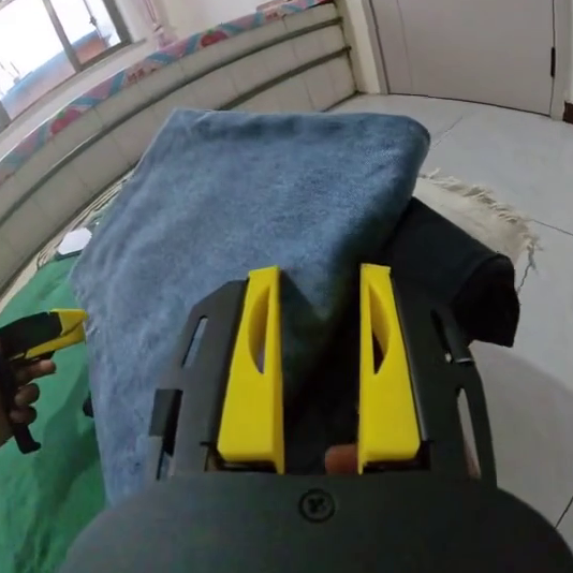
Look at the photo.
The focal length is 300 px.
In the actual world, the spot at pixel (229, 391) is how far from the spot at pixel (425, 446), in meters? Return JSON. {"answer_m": 0.050}
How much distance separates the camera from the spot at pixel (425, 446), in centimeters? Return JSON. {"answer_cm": 5.8}
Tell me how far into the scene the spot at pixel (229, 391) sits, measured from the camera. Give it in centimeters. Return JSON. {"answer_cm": 7.5}
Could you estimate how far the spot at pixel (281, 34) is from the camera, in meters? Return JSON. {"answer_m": 1.579}
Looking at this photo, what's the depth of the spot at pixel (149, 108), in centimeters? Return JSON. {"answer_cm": 142.0}
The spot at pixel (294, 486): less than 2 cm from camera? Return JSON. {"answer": false}
